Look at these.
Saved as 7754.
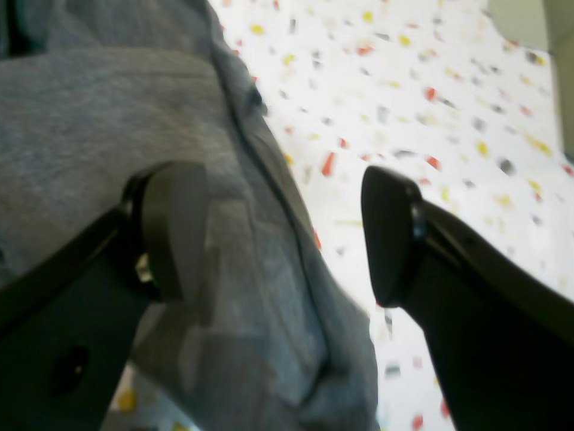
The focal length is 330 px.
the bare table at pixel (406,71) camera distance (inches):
10.6
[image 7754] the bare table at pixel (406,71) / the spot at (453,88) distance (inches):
1.7
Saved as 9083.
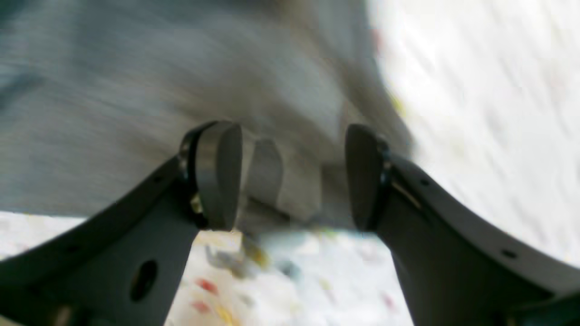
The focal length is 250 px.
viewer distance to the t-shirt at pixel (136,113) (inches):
6.1
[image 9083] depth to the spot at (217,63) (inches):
5.7
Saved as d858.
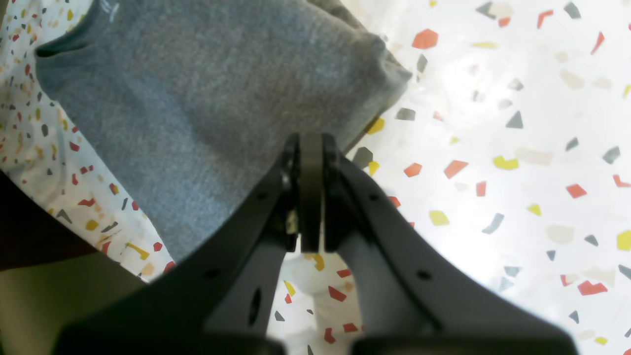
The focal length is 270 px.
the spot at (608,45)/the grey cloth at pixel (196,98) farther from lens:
grey cloth at pixel (196,98)
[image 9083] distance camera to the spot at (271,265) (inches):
6.9
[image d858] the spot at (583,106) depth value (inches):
5.5
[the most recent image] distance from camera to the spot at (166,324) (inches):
1.8
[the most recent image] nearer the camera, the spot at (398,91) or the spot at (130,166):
spot at (398,91)
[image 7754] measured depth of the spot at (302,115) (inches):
9.7
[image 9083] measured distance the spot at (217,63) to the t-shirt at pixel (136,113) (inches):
2.4
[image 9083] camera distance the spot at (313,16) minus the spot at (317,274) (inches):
-1.3
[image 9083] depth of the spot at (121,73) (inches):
5.9
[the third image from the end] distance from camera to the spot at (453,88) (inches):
10.7
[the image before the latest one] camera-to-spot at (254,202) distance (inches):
6.1
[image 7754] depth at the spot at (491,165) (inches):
10.4
